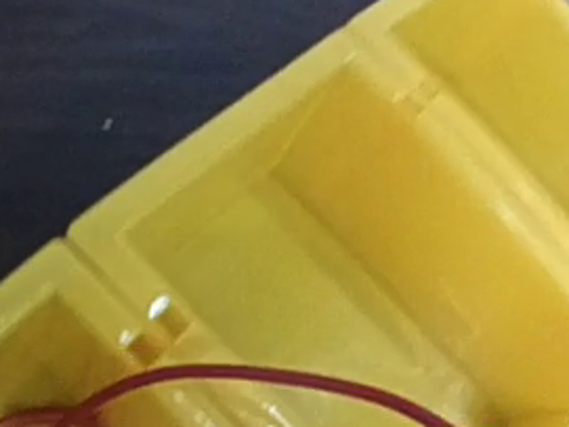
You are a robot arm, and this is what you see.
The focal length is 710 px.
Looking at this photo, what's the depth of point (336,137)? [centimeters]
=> 24.9cm, roughly.
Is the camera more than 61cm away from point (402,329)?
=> no
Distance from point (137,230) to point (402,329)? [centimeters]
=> My estimate is 13.7cm.
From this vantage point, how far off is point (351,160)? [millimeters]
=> It's roughly 251mm from the lens.
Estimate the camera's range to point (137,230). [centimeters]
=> The depth is 17.8cm.
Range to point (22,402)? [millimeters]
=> Estimated at 209mm.
